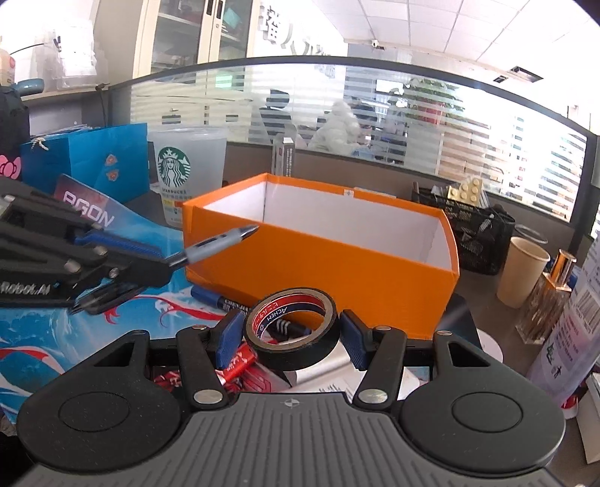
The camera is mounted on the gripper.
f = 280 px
the tape roll depth from viewpoint:
12.0 centimeters
gripper opening for the tape roll:
4.4 centimeters
lens-to-orange-rimmed box distance:
21.3 centimeters
the tape roll at pixel <300, 354> / the pen at pixel <288, 328> distance:
14.6 centimeters
